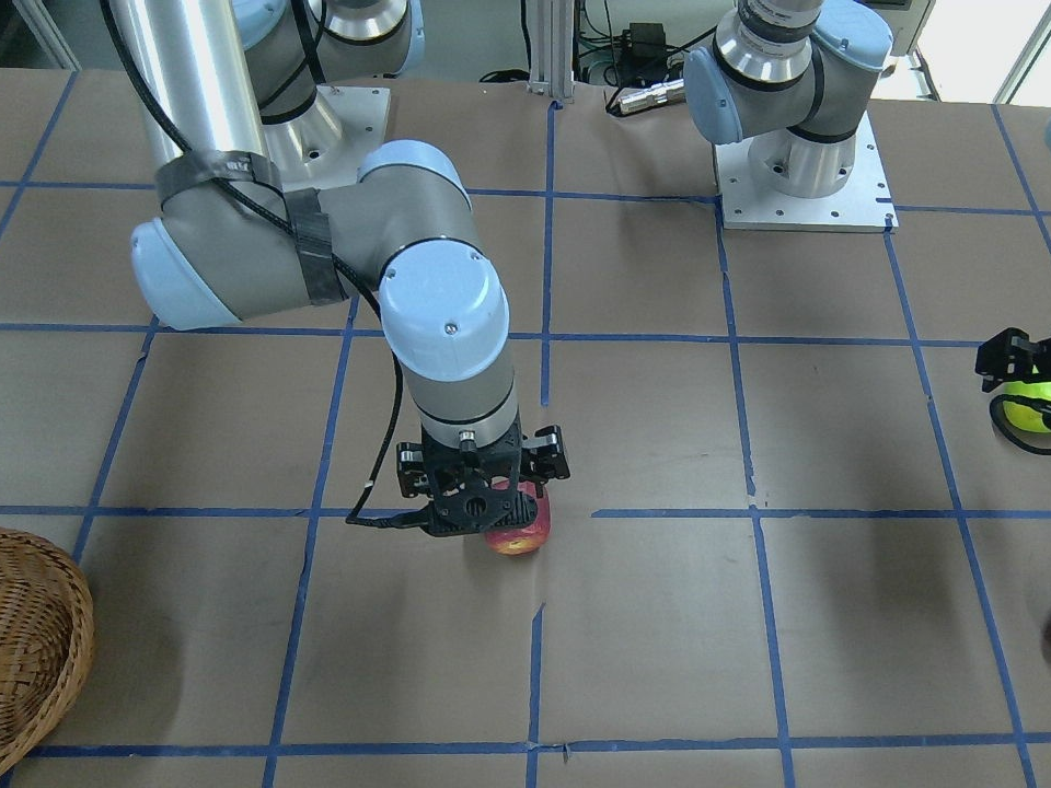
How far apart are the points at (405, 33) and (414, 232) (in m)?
0.57
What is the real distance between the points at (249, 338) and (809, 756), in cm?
79.6
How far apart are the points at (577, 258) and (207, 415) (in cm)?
49.9
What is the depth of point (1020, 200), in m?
1.13
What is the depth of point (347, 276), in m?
0.52
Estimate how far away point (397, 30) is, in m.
0.93
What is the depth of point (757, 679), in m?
0.78
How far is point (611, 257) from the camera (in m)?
1.04
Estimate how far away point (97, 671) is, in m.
0.75
